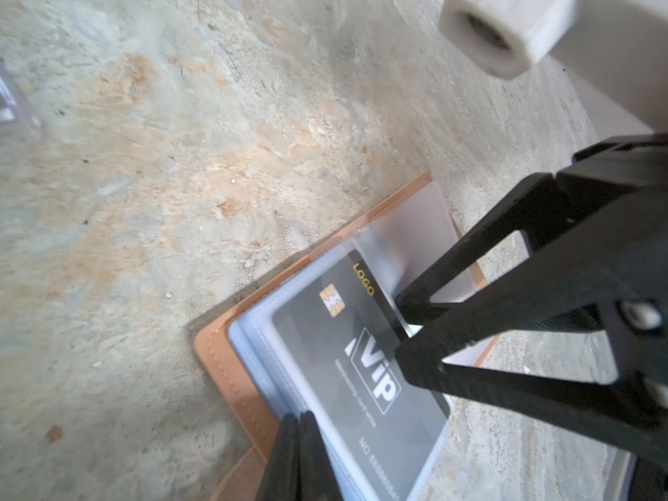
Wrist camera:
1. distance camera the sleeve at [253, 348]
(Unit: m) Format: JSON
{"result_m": 0.094}
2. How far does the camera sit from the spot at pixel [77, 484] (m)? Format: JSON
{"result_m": 0.065}
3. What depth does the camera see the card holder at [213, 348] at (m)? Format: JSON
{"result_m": 0.091}
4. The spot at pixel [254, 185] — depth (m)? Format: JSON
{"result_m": 0.121}
